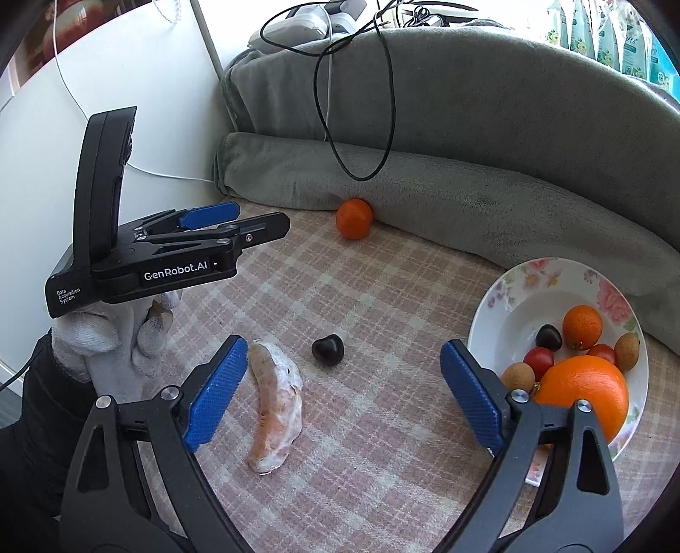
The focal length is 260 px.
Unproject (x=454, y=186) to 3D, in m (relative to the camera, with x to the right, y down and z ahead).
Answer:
(0.099, -0.072, 0.209)

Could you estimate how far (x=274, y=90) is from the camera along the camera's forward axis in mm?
285

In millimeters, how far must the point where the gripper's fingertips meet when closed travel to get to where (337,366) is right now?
77

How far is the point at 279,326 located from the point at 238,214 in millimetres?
111

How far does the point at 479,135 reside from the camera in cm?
19.1

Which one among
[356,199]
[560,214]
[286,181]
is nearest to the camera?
[560,214]

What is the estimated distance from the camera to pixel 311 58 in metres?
0.222

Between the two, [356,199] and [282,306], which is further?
[356,199]

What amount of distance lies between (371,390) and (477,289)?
125 millimetres

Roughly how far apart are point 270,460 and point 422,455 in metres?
0.103

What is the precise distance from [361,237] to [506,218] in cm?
14.4

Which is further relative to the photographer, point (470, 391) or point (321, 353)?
point (321, 353)

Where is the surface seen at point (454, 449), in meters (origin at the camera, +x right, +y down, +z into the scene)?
(0.077, 0.123, 0.135)

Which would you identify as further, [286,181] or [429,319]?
[286,181]

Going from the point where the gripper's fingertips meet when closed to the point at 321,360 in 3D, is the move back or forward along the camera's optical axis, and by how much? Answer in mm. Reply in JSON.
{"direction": "forward", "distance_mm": 61}

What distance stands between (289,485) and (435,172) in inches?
11.16

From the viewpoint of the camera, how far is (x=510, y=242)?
194mm

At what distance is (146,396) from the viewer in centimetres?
19.5

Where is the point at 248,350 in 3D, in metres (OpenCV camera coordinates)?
(-0.084, 0.074, 0.220)

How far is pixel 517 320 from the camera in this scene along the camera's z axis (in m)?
0.167

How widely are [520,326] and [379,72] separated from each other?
256 millimetres

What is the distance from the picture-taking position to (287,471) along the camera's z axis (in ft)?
0.472

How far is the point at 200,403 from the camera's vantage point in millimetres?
66

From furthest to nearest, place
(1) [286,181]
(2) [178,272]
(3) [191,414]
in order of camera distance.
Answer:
(1) [286,181] → (2) [178,272] → (3) [191,414]

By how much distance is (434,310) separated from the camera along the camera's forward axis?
207 mm

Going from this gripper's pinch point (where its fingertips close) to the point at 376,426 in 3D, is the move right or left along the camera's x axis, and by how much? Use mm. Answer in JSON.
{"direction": "right", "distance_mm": 23}

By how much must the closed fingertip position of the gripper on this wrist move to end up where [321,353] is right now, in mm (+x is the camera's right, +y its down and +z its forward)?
(-16, 27, 59)
